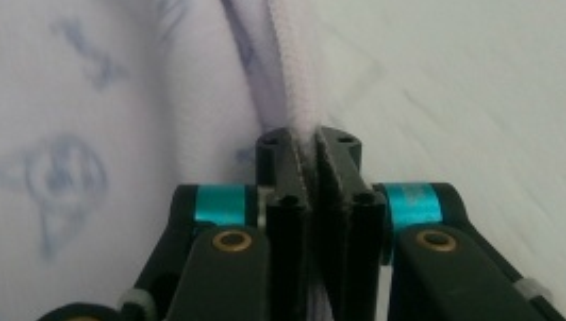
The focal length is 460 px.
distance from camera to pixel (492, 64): 13.9 centimeters.
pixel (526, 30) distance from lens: 14.6 centimeters.
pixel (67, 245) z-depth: 9.8 centimeters.
